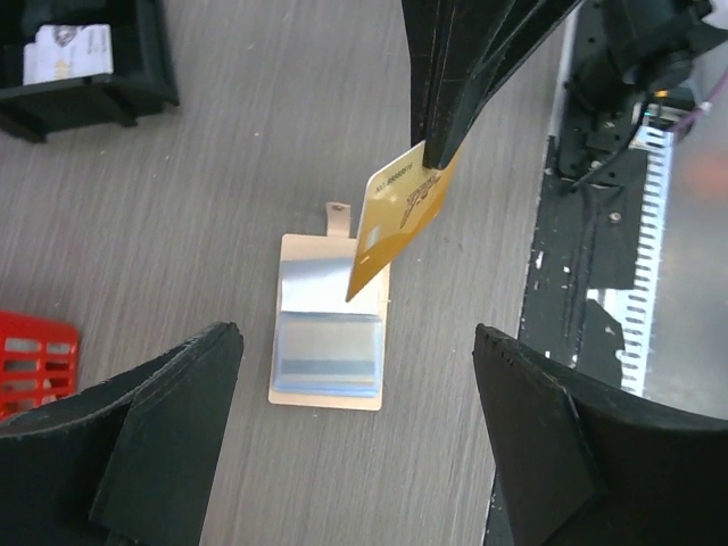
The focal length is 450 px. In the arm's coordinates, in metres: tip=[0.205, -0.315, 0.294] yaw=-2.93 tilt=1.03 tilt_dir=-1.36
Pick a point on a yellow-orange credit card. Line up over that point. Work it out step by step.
Yellow-orange credit card: pixel (405, 192)
Where the gripper would land: (357, 338)
Offset right in the picture ≈ 0.018 m
Offset up in the picture ≈ 0.049 m
Picture right, in the arm's axes = (cos(yaw), sin(yaw)) = (cos(-2.93), sin(-2.93)) = (-0.978, -0.210)
Picture up, in the arm's axes = (-sin(yaw), cos(yaw)) = (0.210, -0.978)
Move = offset right * picture right + offset up * picture up = 0.018 * (-0.978, -0.210) + 0.049 * (0.210, -0.978) = (-0.007, -0.052) m
Target = tip + move = (0.205, -0.315) + (-0.007, -0.052) = (0.198, -0.367) m
Distance to move = sqrt((-0.007)^2 + (-0.052)^2) = 0.052 m
Already lined up (within 0.02 m)? 0.052 >= 0.02, so no
